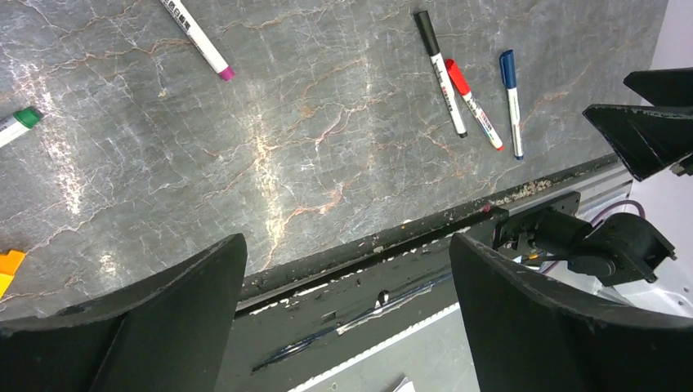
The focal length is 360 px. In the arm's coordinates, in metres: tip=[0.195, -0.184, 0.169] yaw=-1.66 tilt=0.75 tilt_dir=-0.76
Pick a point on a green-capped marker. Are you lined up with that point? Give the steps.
Green-capped marker: pixel (16, 124)
Spot straight below the gripper: (245, 166)
Error right in the image ≈ -0.127 m
Error up in the image ≈ 0.041 m
Image right, in the arm's axes = (cos(yaw), sin(yaw)) = (cos(-1.66), sin(-1.66)) = (-0.089, -0.996)
Image up, in the arm's axes = (-sin(yaw), cos(yaw)) = (0.996, -0.089)
Move = error right × image right + error up × image up = -0.127 × (-0.089, -0.996) + 0.041 × (0.996, -0.089) = (0.052, 0.123) m
New position = tip + move = (0.195, -0.184) + (0.052, 0.123) = (0.247, -0.061) m
Distance to move = √(0.052² + 0.123²) = 0.134 m
Lined up (within 0.02 m)? 0.134 ≥ 0.02, so no
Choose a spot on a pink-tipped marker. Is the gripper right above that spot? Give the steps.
Pink-tipped marker: pixel (196, 37)
Spot straight below the gripper: (245, 166)
Error right in the image ≈ -0.027 m
Error up in the image ≈ 0.092 m
Image right, in the arm's axes = (cos(yaw), sin(yaw)) = (cos(-1.66), sin(-1.66)) = (-0.089, -0.996)
Image up, in the arm's axes = (-sin(yaw), cos(yaw)) = (0.996, -0.089)
Move = error right × image right + error up × image up = -0.027 × (-0.089, -0.996) + 0.092 × (0.996, -0.089) = (0.094, 0.019) m
New position = tip + move = (0.195, -0.184) + (0.094, 0.019) = (0.289, -0.165) m
Distance to move = √(0.094² + 0.019²) = 0.096 m
Lined up (within 0.02 m)? 0.096 ≥ 0.02, so no
